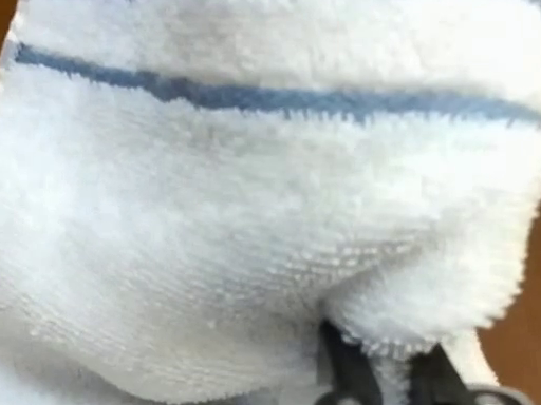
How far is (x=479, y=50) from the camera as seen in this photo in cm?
13.0

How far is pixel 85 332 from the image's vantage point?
14.3cm

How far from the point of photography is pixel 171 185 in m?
0.14

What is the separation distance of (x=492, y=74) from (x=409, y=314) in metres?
0.04

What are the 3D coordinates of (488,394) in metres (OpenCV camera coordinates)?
(0.036, 0.032, 0.127)

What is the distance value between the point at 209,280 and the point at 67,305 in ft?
0.10

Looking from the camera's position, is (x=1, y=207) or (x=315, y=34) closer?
(x=315, y=34)

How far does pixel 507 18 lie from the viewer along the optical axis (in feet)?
0.43

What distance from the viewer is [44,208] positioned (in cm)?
14.8

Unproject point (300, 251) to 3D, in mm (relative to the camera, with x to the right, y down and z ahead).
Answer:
(5, 8, 130)

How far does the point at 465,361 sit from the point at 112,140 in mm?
78

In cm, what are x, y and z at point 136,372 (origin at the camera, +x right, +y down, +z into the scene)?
(-2.5, 3.2, 14.4)

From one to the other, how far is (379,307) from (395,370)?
1.4cm

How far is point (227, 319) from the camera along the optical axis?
0.14 m

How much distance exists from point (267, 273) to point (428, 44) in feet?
0.15

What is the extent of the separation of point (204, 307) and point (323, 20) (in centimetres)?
5.3

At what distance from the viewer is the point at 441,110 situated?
0.13 meters

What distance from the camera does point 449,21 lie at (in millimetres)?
128

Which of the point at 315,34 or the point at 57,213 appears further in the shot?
the point at 57,213

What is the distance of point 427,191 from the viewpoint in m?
0.13
